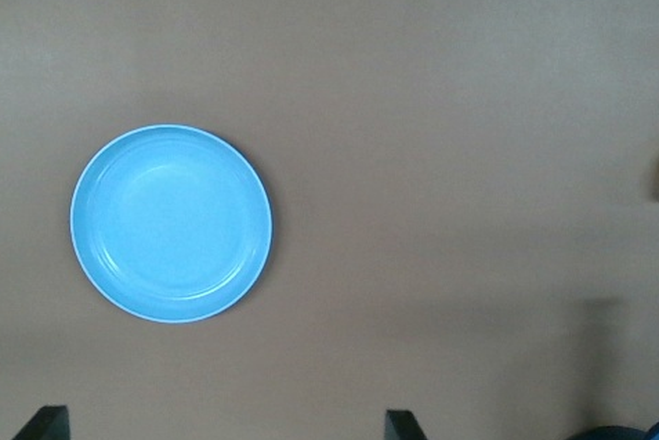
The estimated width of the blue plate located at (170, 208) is 20 cm.
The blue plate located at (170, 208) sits 54 cm from the camera.
